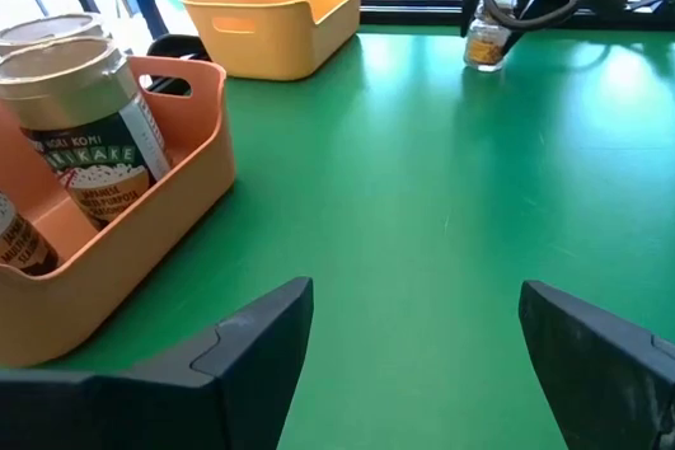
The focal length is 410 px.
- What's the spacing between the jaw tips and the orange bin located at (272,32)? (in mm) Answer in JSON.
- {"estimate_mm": 366}
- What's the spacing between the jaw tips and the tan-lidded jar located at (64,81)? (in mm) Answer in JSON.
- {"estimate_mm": 189}
